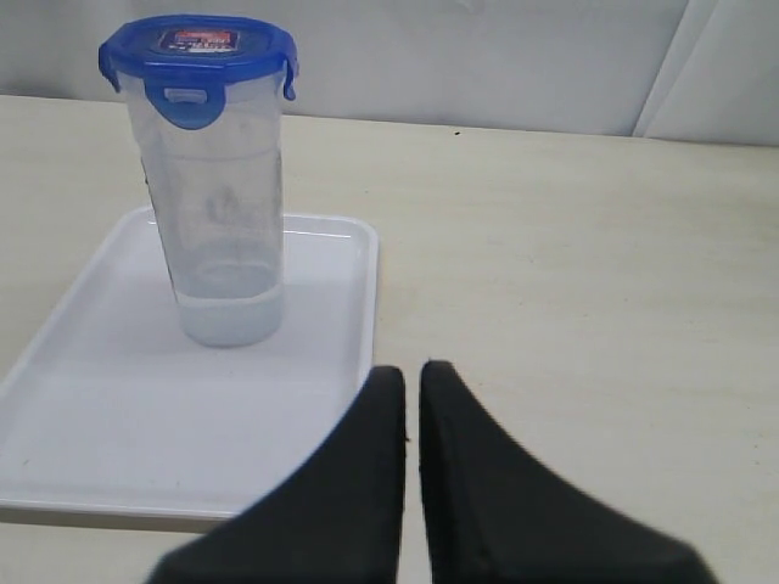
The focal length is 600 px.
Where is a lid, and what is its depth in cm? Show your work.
Pixel: (190, 51)
Edge pixels: (100, 50), (296, 59)
Span in the image = √((296 − 100)² + (59 − 50)²) = 196 px
Real span ≈ 8.4 cm
Distance = focal length × real span ÷ span in the image = 600 × 8.4 ÷ 196 = 25.7 cm
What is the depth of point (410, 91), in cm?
66.9
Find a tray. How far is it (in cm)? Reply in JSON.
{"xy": [130, 420], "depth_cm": 33.7}
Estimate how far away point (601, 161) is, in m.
0.653
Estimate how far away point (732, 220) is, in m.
0.574
